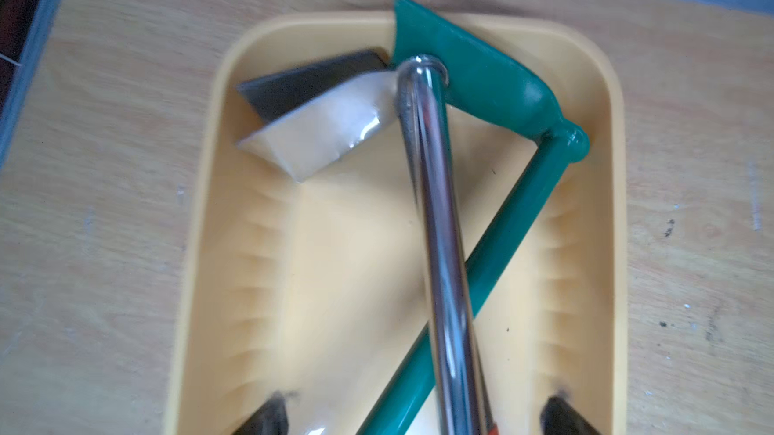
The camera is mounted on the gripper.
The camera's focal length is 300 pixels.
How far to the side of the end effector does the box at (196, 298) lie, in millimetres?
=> 124 mm left
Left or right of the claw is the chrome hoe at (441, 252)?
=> right
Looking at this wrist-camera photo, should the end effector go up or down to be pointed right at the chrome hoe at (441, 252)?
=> up
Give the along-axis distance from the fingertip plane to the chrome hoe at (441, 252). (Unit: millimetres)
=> 68 mm
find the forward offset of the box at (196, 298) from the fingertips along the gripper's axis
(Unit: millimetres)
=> 79 mm
